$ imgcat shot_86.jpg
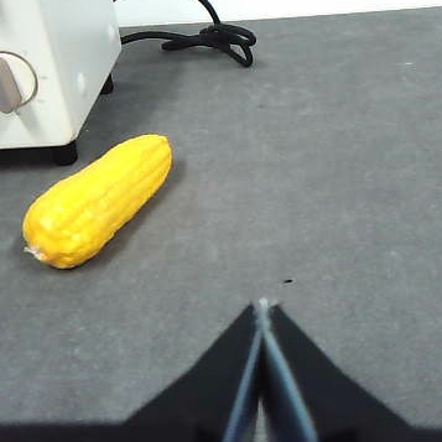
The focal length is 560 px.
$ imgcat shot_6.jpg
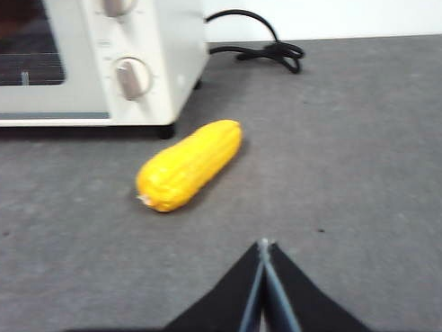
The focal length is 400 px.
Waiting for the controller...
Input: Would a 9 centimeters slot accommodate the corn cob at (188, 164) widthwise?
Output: Yep
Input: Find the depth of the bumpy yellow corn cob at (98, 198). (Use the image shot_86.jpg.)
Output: About 32.8 centimeters
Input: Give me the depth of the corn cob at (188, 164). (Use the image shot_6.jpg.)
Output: About 33.4 centimeters
